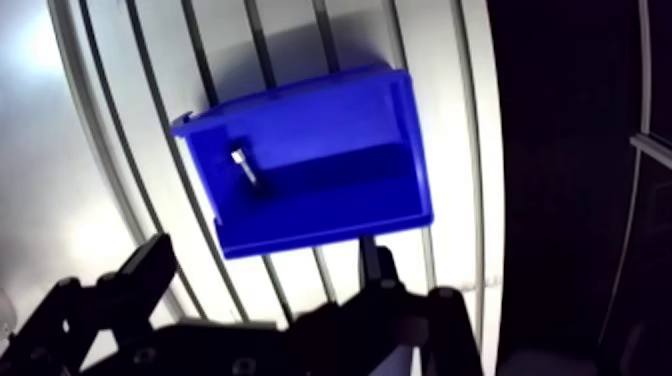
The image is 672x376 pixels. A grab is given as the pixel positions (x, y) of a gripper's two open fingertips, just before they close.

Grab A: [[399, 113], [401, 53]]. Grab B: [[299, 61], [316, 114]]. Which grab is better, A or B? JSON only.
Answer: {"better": "B", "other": "finger_hits_object"}

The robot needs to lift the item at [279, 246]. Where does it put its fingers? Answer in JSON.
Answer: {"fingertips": [[277, 131], [294, 53]]}

